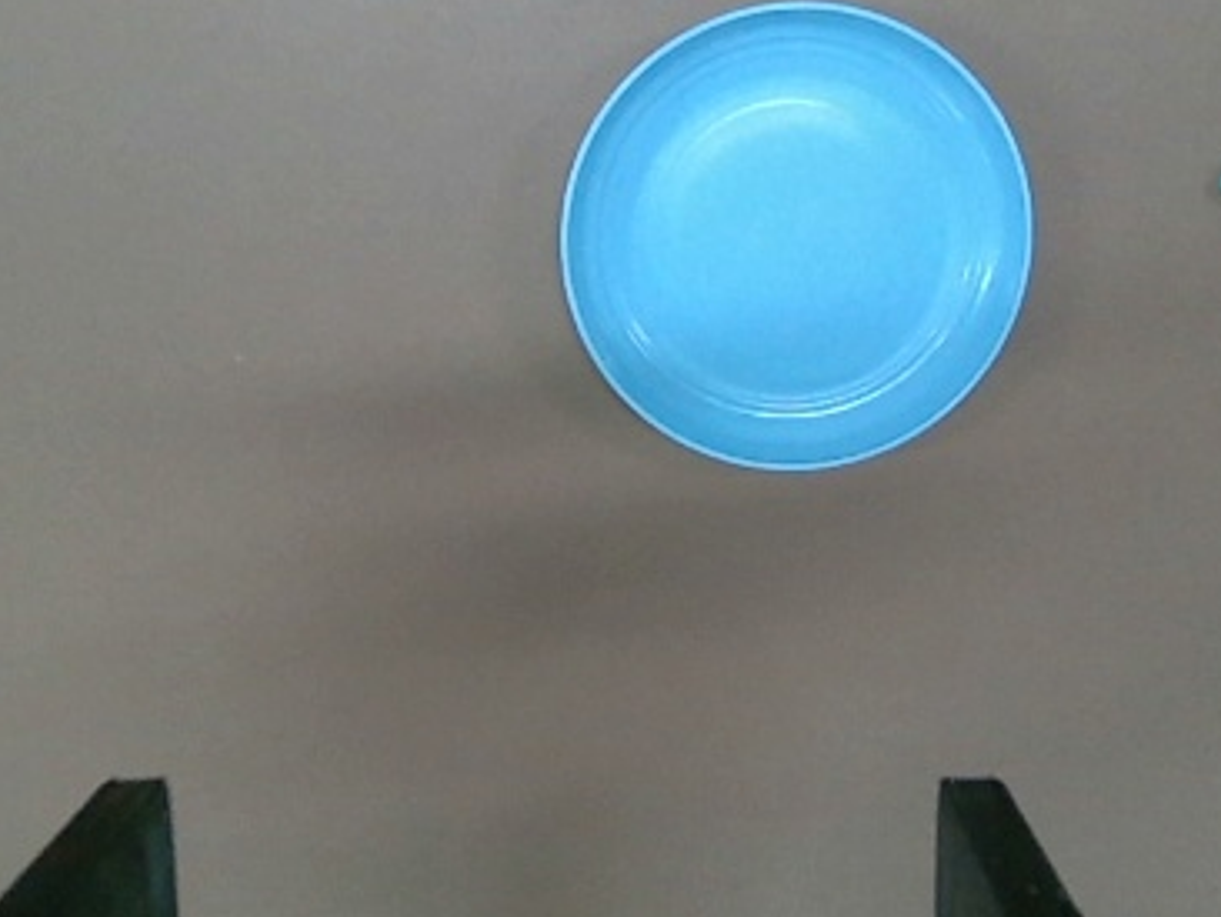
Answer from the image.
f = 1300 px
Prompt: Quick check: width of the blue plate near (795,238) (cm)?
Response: 19.7 centimetres or so.

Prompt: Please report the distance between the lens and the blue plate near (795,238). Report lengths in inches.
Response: Roughly 21.9 inches from the viewpoint.

